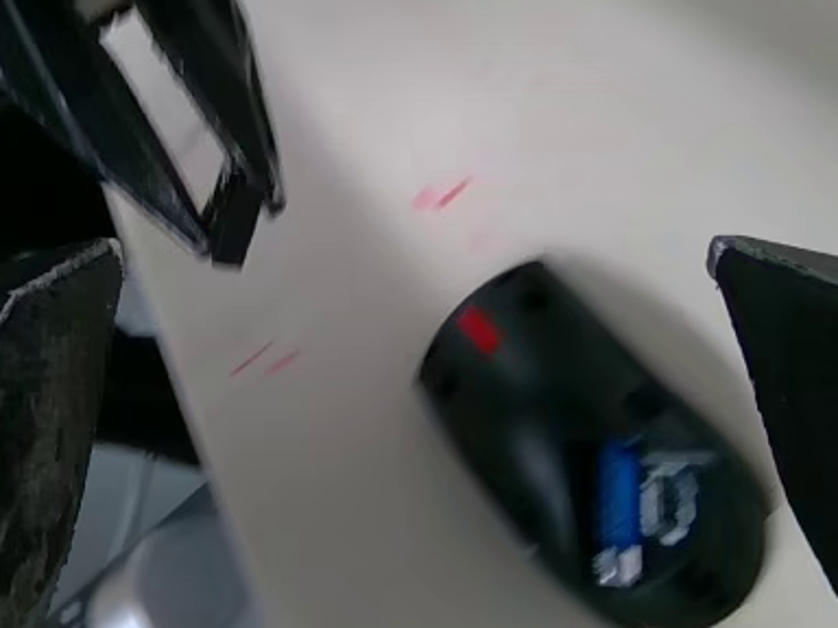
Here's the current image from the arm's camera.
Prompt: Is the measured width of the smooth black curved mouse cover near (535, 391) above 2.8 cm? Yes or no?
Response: yes

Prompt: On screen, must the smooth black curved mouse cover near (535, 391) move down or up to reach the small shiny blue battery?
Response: down

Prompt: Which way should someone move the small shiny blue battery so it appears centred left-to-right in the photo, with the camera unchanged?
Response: left

